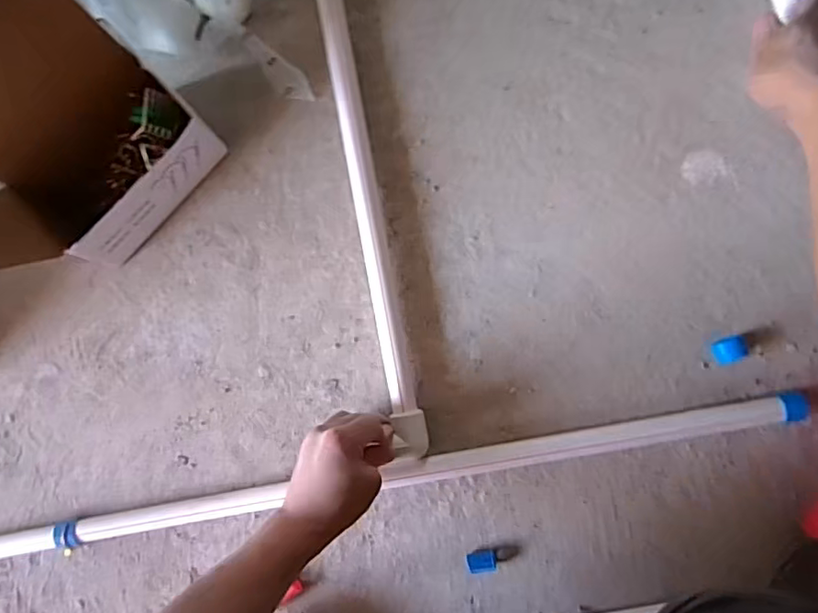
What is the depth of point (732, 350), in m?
0.540
